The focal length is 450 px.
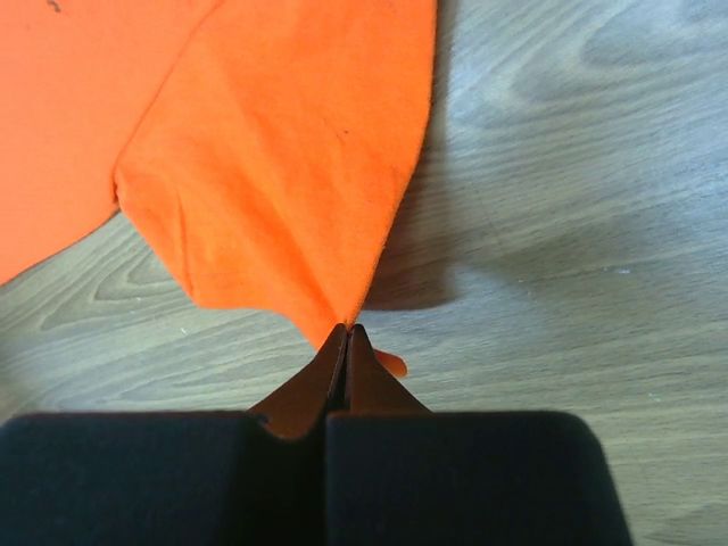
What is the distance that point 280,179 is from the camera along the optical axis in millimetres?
181

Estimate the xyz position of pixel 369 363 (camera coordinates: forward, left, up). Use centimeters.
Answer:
(10.6, 0.0, -2.1)

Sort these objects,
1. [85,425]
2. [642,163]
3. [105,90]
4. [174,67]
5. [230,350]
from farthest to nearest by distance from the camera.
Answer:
[230,350]
[105,90]
[174,67]
[642,163]
[85,425]

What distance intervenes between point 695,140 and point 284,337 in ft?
0.601

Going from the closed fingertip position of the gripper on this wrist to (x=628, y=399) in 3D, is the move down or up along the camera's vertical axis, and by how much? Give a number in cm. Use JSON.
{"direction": "down", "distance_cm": 2.5}

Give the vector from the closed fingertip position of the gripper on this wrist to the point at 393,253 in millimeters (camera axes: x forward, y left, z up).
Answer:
(31, -16, 29)

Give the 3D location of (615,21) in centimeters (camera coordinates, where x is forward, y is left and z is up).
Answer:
(11.9, -6.7, 6.9)

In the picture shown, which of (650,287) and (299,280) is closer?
(650,287)

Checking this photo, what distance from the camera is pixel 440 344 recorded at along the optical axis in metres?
0.187

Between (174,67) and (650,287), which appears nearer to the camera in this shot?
(650,287)

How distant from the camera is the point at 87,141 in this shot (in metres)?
0.229

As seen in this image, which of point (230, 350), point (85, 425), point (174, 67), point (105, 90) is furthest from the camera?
point (230, 350)

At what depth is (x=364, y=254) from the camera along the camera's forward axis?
0.175 m

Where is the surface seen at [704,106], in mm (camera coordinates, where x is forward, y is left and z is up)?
(118, -90, 45)

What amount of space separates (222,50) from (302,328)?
0.119m

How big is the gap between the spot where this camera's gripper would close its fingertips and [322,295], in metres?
0.046

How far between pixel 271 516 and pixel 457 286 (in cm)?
13.4

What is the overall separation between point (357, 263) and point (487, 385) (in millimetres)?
74

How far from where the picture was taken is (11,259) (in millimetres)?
321

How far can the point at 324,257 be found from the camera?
0.183 m

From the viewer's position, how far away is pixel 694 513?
0.546 feet

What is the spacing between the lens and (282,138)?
0.574 ft

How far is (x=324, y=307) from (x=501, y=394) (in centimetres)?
8.2

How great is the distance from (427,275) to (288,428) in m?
0.116

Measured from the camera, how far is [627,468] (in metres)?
0.172

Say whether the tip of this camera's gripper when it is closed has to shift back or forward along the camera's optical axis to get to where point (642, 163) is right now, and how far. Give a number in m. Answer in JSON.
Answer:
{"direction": "back", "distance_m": 0.020}

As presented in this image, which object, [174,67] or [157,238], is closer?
[174,67]
